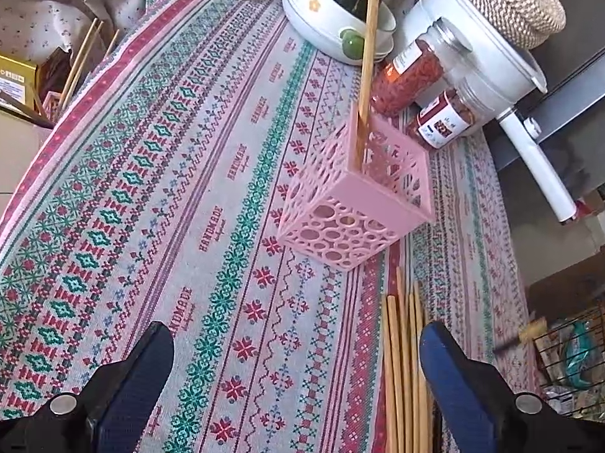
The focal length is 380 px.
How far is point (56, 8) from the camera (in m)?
0.445
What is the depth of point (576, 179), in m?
0.930
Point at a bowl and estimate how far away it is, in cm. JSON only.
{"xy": [328, 44], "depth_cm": 43.8}
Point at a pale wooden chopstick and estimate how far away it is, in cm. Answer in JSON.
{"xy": [386, 338], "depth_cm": 30.6}
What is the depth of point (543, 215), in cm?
125.2
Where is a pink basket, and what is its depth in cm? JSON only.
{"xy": [342, 214], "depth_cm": 25.8}
